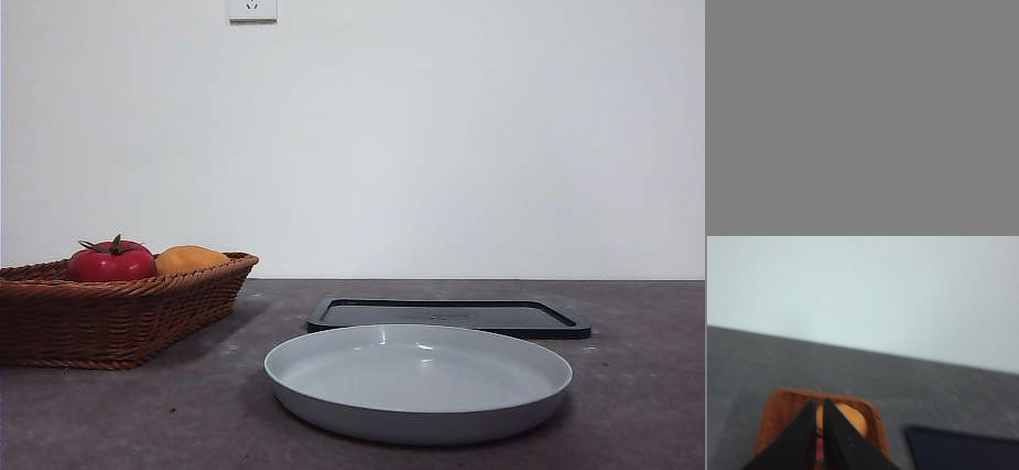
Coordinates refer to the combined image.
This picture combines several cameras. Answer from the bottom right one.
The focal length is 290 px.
[INFO] fingertips → the basket at pixel <783, 408>: 16.0 in.
